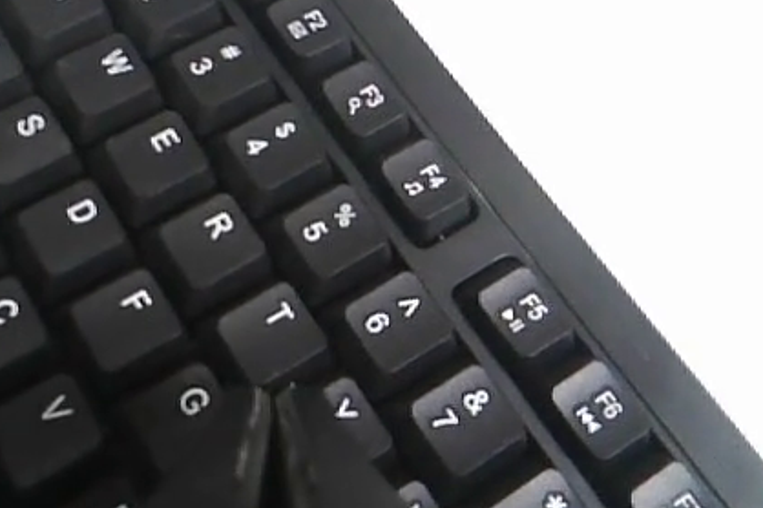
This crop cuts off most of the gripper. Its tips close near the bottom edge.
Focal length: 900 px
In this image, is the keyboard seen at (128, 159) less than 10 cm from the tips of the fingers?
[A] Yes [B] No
A
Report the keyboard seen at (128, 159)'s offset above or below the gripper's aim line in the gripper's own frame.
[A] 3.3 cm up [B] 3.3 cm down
A
